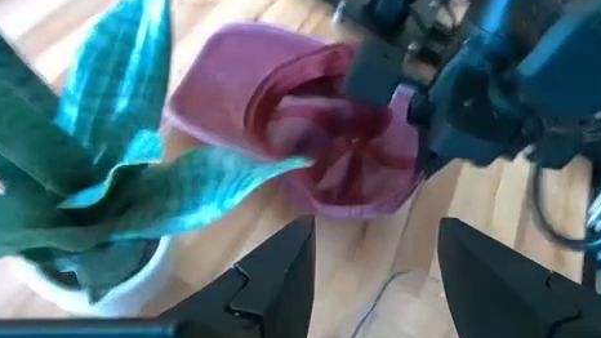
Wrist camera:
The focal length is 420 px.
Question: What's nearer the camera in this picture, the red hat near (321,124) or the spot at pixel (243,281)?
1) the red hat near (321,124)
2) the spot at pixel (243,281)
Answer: 2

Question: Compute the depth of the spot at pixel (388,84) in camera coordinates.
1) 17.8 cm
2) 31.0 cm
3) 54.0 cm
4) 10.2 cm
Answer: 2

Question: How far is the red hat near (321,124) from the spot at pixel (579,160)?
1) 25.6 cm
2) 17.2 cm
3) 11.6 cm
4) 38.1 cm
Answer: 4

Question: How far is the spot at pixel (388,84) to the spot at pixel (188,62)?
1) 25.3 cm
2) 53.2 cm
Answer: 1

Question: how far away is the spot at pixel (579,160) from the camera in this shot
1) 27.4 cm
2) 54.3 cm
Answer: 2

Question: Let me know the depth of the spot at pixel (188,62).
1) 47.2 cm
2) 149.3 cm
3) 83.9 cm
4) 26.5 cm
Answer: 1

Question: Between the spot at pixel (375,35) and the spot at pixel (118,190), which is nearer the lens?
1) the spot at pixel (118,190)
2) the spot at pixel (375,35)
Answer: 1

